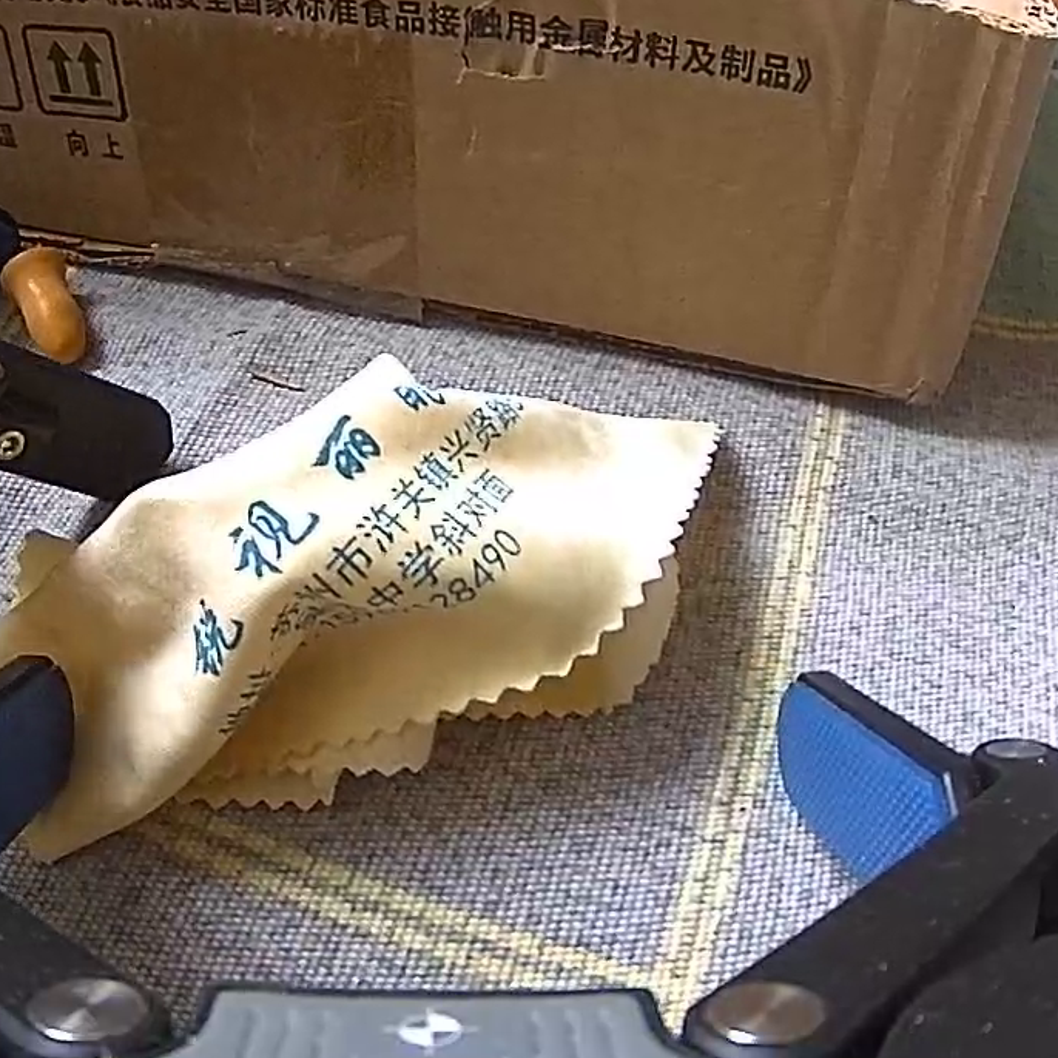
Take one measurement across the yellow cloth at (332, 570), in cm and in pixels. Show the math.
True size ≈ 4.4 cm
Endpoints: (284, 426), (400, 770)
Size in the image = sqrt((400 - 284)^2 + (770 - 426)^2) = 363 px
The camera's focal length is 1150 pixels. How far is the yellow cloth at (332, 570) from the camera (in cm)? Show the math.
Depth = focal length * true size / size in the image = 1150 * 4.4 / 363 = 13.9 cm
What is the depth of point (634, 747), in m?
0.15
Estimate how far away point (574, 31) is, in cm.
16.4
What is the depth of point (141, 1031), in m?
0.06
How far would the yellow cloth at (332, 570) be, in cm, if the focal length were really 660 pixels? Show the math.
Depth = focal length * true size / size in the image = 660 * 4.4 / 363 = 8.0 cm
